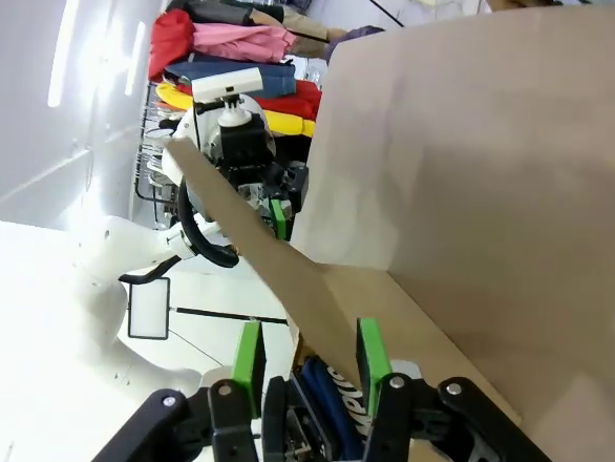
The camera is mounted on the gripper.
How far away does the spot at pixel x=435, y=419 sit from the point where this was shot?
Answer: ~9 cm
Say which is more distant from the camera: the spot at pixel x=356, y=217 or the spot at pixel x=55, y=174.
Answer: the spot at pixel x=55, y=174
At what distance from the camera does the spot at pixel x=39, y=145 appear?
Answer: ~246 cm
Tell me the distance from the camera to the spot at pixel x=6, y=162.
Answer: ~199 cm
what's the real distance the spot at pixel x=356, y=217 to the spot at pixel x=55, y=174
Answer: ~335 cm
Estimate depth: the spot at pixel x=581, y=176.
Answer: ~18 cm
